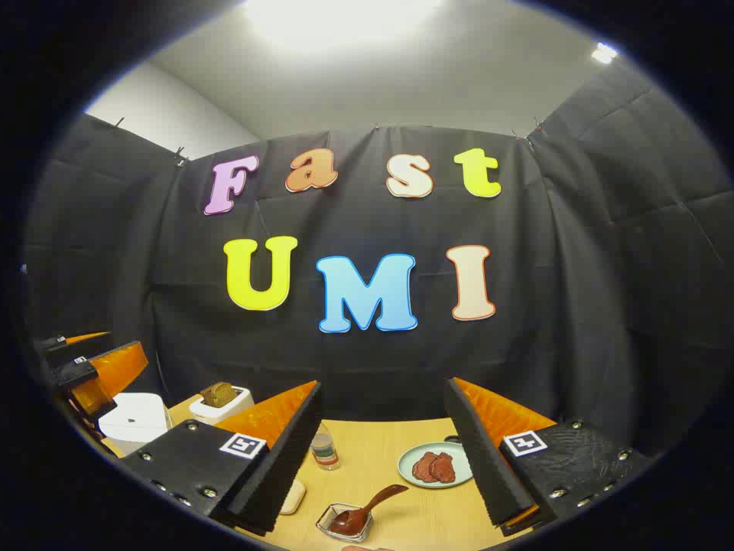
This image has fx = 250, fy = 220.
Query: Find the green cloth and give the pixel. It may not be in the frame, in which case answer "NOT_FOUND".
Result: NOT_FOUND
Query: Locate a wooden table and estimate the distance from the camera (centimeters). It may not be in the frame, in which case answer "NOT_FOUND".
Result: 382,459, 46.3 centimeters
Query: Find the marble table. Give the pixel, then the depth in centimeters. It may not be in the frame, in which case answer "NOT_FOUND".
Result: NOT_FOUND
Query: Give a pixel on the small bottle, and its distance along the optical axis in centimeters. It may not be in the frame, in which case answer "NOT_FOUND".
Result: 325,450, 41.6 centimeters
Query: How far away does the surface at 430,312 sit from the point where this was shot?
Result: Roughly 83.4 centimeters from the viewpoint.
